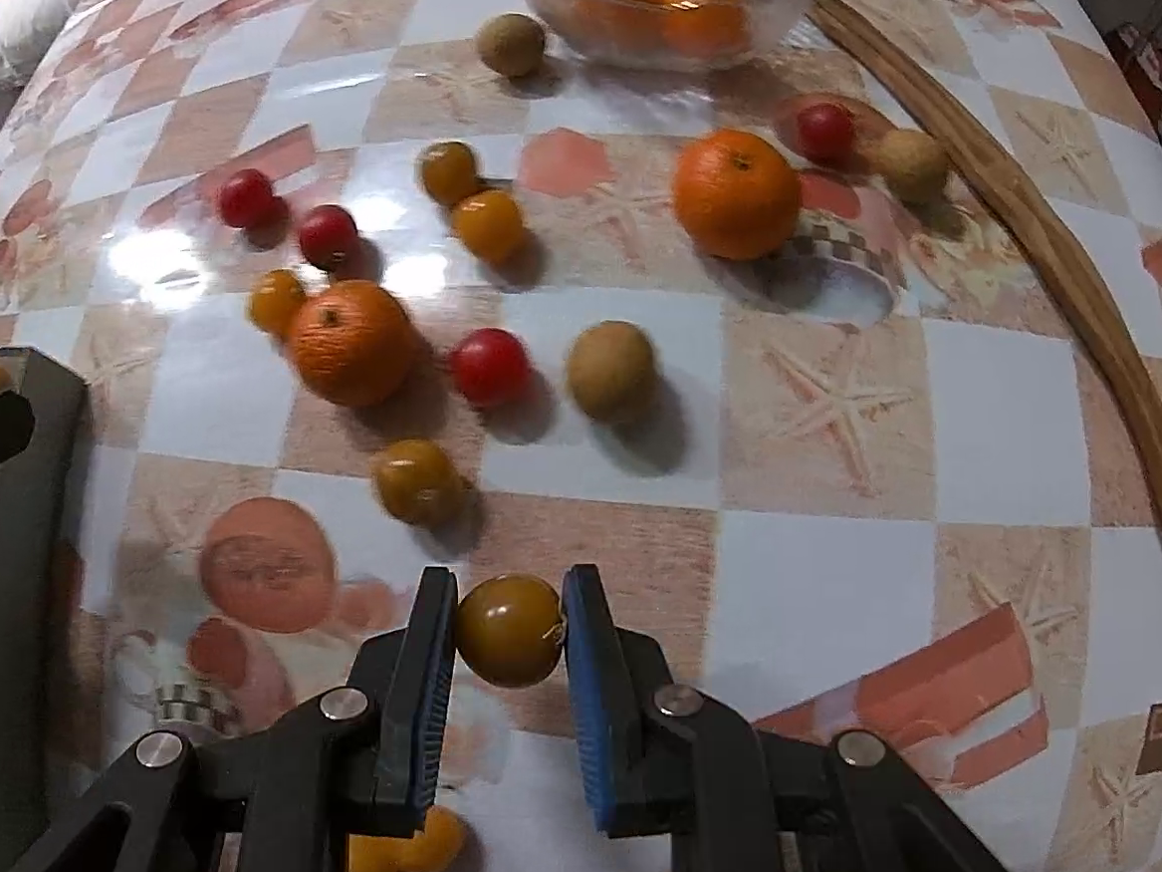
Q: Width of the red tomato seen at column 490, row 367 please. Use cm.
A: Just about 2.0 cm.
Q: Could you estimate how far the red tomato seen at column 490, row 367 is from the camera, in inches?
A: I'd estimate 6.3 in.
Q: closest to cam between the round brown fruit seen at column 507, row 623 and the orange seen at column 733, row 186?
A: The round brown fruit sits closer.
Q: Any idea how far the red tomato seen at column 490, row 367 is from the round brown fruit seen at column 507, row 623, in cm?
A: Roughly 7.3 cm.
